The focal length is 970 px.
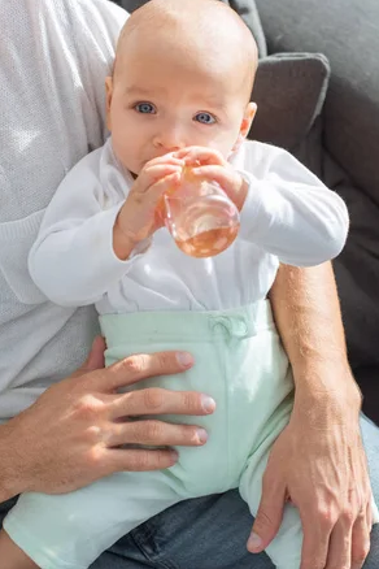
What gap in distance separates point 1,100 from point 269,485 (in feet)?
1.93

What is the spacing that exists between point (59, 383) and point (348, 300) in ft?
1.81

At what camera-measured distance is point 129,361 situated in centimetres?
118

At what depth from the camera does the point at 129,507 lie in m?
1.19

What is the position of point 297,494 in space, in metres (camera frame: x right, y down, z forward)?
(0.13, 0.26, 1.18)

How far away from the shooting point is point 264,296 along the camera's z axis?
1.24 meters

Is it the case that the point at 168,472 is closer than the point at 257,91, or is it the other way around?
the point at 168,472

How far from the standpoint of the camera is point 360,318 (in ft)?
5.20

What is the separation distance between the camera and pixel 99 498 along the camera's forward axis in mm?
1188

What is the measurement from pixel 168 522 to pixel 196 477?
0.14 metres

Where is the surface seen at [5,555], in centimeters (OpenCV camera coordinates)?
(-23, 33, 120)

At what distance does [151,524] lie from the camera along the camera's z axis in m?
1.31

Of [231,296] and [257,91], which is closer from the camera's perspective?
[231,296]

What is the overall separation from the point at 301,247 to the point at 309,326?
7.9 inches

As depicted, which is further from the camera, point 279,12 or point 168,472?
point 279,12

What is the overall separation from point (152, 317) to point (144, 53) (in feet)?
1.03

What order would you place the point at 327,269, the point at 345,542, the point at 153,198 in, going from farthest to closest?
1. the point at 327,269
2. the point at 345,542
3. the point at 153,198

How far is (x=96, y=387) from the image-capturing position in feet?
3.95

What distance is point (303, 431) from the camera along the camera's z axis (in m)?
1.21

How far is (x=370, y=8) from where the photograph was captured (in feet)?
5.19

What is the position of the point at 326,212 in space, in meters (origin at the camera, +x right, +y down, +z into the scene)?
(0.16, -0.08, 1.13)

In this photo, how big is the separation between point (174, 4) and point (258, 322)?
0.41 m

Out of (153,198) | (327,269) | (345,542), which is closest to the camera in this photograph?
(153,198)
